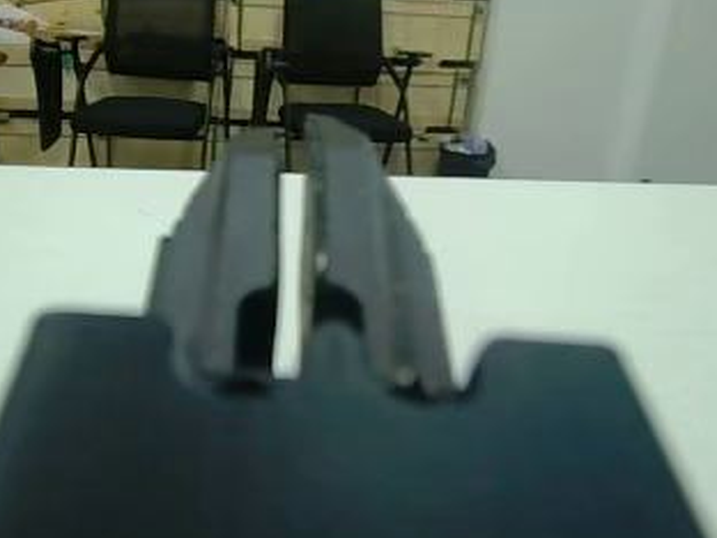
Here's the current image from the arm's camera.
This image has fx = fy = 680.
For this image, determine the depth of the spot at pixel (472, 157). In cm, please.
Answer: 252 cm.
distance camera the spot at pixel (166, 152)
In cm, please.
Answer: 246 cm.
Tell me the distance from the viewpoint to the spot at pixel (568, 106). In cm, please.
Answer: 264 cm.
